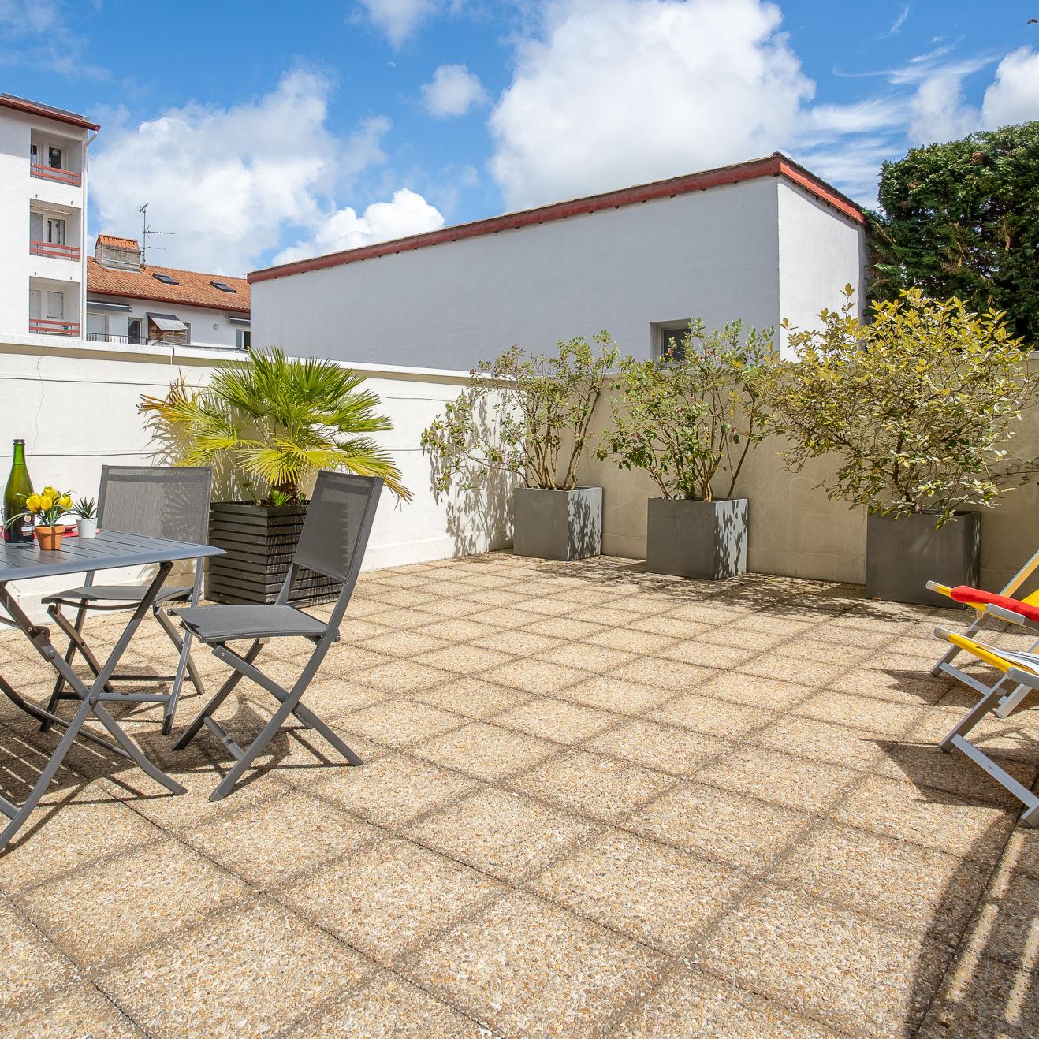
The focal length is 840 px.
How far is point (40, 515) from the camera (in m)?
2.867
